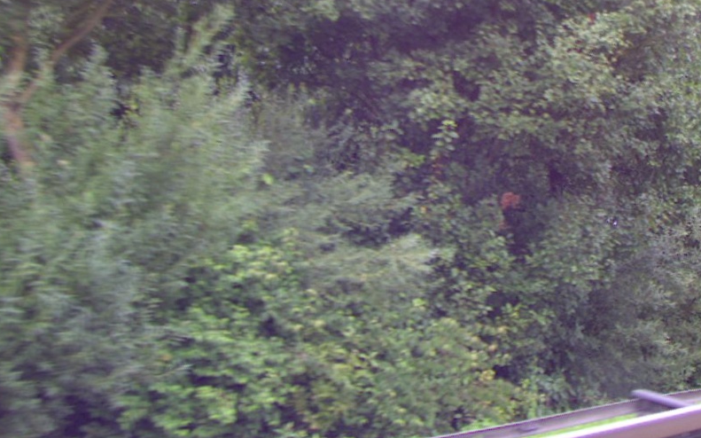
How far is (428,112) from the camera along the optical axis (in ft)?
33.0

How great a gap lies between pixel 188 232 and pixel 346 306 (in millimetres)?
1782

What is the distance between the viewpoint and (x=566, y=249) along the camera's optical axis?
1089cm

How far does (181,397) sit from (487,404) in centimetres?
334

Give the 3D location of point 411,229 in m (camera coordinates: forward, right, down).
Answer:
(10.10, 0.70, 0.12)

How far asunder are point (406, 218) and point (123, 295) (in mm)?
4417

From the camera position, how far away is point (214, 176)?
8177 mm

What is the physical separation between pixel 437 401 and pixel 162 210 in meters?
3.46

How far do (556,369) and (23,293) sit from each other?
8.36 metres

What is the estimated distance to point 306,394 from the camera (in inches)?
337

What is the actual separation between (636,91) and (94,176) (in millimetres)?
6379

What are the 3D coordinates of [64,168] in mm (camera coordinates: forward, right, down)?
(6301, -2050, -350)

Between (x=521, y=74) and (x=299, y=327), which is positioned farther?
(x=521, y=74)

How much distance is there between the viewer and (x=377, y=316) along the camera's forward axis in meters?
9.30

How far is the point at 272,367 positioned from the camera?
26.5ft

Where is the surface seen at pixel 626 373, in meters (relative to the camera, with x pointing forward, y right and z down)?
(12.84, 4.04, 2.19)

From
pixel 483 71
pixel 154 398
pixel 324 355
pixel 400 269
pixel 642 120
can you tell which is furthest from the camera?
pixel 642 120

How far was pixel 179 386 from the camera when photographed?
7.47m

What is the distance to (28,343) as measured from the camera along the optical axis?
242 inches

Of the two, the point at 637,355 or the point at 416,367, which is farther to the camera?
the point at 637,355

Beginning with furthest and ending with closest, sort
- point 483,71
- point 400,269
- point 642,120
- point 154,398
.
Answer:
point 642,120, point 483,71, point 400,269, point 154,398

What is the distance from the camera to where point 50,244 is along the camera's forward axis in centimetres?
626

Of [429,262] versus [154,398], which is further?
[429,262]
